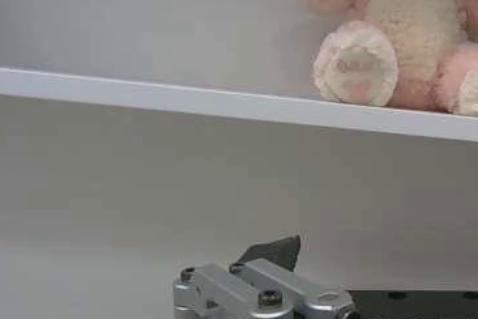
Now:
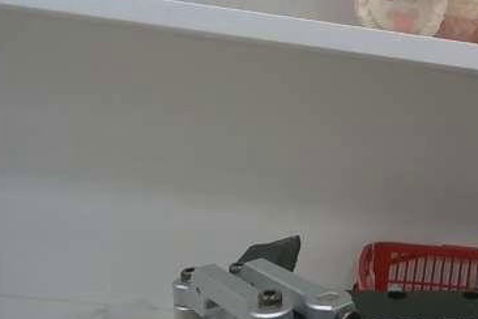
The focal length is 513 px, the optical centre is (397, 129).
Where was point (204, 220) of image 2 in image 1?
[177, 276]
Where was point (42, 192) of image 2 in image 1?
[14, 255]
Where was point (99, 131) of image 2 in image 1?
[72, 193]
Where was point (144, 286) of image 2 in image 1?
out of view
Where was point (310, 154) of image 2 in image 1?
[280, 208]
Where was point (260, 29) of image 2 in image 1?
[220, 107]
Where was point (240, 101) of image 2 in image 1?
[211, 158]
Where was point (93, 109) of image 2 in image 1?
[65, 171]
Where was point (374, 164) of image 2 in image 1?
[343, 214]
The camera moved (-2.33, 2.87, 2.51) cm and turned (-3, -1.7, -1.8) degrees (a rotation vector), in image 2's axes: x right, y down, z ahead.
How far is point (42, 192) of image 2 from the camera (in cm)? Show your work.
In image 1: (14, 255)
Lens distortion: too large to triangulate
Depth ≈ 58.3 cm
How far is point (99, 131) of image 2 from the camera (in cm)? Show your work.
In image 1: (72, 193)
Lens distortion: too large to triangulate
Depth ≈ 58.1 cm
